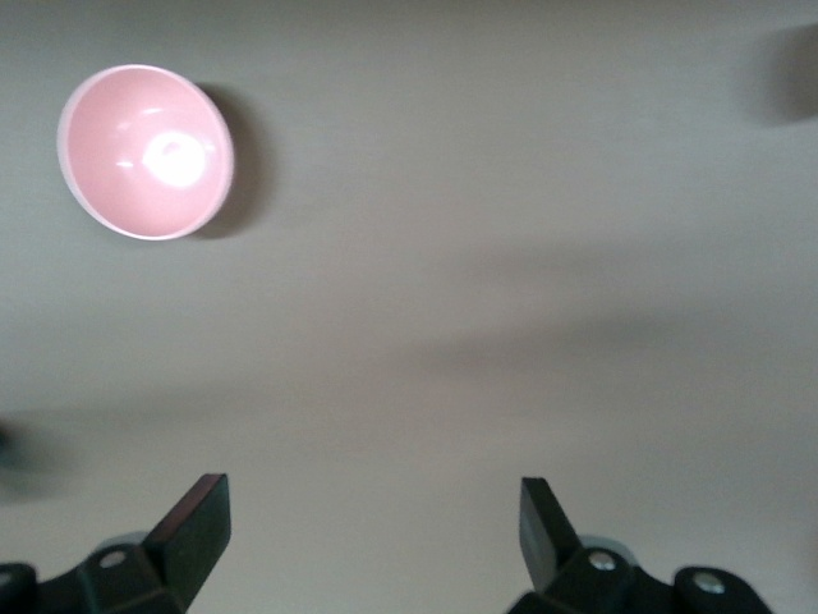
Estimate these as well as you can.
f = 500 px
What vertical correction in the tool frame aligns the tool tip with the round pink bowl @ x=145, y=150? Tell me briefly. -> Go 168 mm up.
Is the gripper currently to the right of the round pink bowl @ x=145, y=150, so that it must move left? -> yes
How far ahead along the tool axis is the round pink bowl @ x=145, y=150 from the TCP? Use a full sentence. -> Only counting the approach direction, the round pink bowl @ x=145, y=150 is forward of the fingertip plane by 294 mm.
